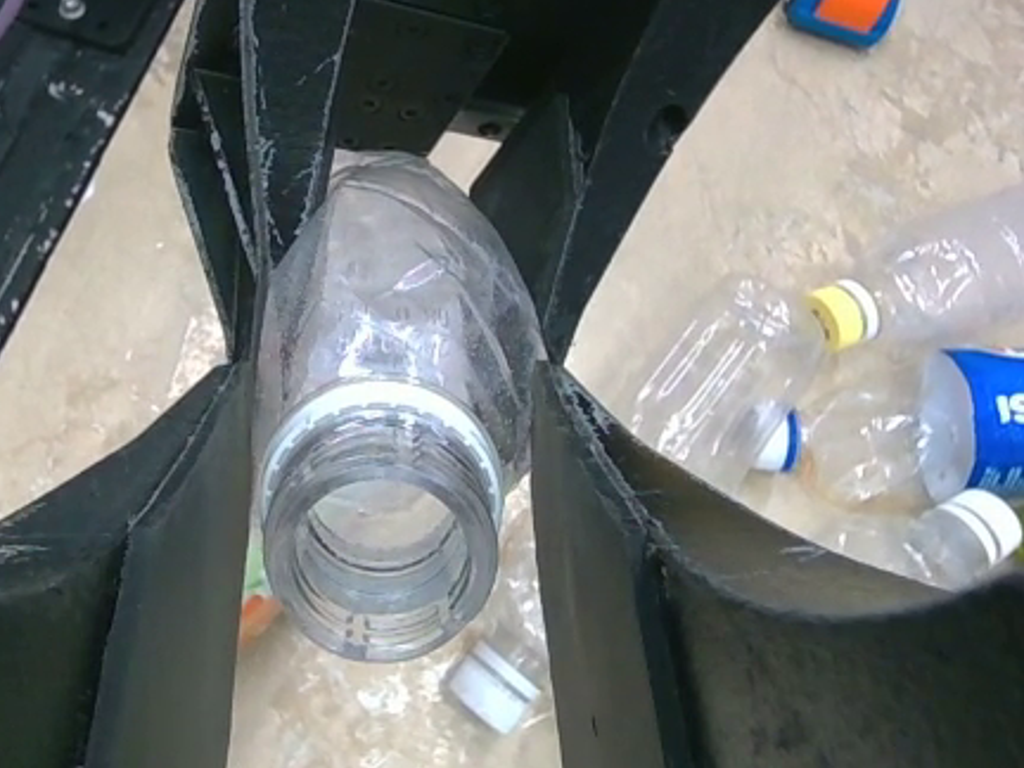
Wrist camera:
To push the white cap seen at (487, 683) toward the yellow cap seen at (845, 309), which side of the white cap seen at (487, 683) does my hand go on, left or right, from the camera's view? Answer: left
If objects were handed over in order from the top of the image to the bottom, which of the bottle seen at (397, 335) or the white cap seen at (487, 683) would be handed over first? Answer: the bottle
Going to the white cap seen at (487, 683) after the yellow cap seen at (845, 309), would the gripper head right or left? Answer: left
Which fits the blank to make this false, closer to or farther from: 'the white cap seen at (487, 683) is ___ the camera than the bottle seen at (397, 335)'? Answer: closer to
